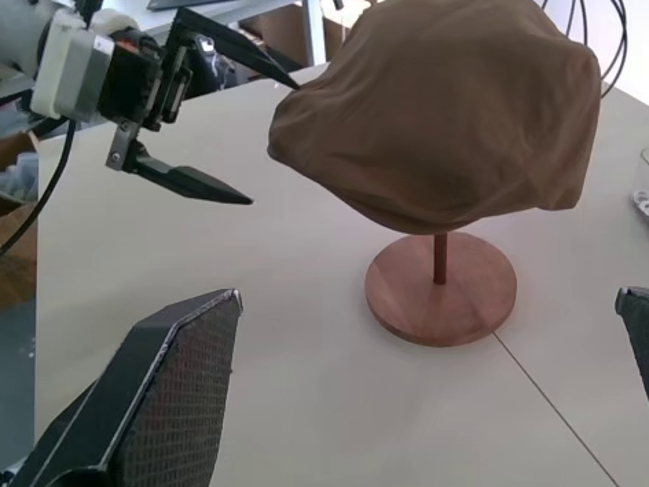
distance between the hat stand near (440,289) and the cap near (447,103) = 8.8 in
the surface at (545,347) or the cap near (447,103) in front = The cap near (447,103)
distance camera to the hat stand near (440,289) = 20.2 in
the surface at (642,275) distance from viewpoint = 19.8 in
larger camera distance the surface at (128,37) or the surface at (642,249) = The surface at (642,249)
